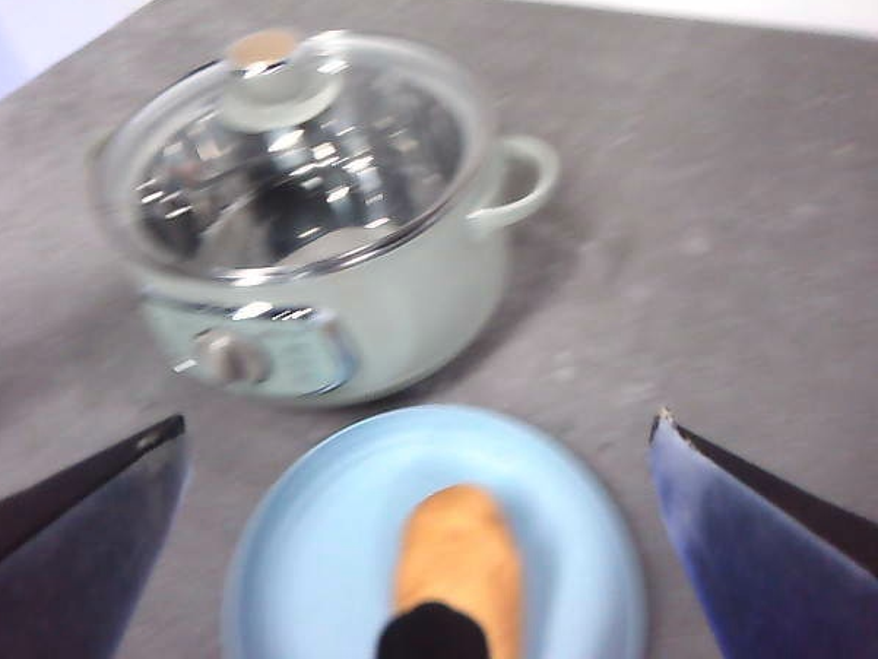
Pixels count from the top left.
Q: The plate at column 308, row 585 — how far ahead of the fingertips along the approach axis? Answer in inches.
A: 6.2 in
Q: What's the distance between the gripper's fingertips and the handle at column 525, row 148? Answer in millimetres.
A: 290 mm
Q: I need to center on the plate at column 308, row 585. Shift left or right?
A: left
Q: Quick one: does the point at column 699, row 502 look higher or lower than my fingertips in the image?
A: lower
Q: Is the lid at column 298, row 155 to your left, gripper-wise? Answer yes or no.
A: yes
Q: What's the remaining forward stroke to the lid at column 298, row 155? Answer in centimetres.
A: 38.2 cm
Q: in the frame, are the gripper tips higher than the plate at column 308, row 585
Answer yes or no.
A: yes
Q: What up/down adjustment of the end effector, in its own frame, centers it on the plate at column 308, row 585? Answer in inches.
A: 7.6 in down
